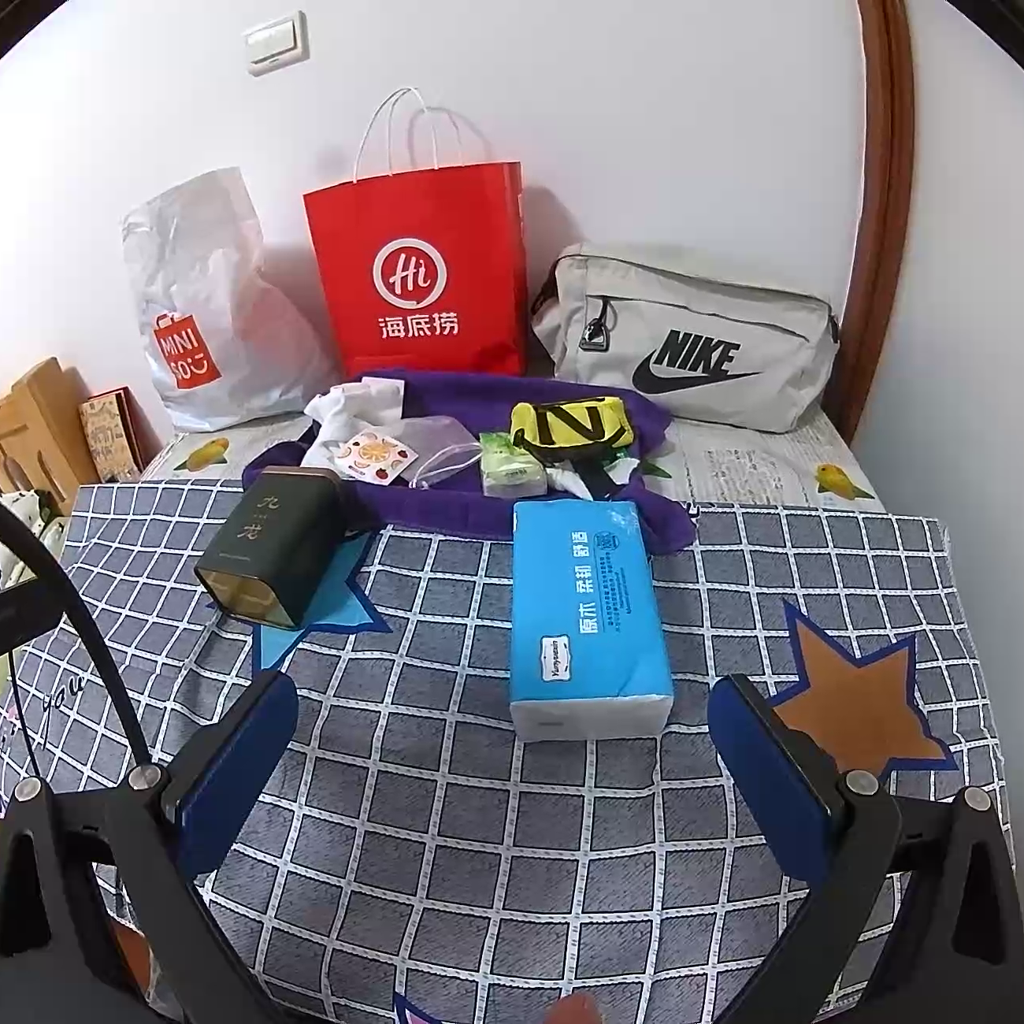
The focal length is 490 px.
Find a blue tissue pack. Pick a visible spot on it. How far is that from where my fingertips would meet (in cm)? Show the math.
Where the fingertips would meet: pixel (507, 669), depth: about 12.9 cm
Blue tissue pack: pixel (588, 641), depth: about 25.6 cm
Forward = object depth - fingertip depth = 25.6 - 12.9 = 12.7 cm
Right of the fingertips: about 4.5 cm
Down from the fingertips: about 2.1 cm
Straight-line distance = sqrt(forward^2 + right^2 + down^2) = sqrt(12.7^2 + 4.5^2 + 2.1^2) = 13.6 cm
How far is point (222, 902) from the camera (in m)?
0.193
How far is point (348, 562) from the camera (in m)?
0.387
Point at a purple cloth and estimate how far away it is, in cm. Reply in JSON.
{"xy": [452, 506], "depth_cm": 38.4}
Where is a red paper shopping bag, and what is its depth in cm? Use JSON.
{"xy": [421, 254], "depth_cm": 45.6}
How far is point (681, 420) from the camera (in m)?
0.514
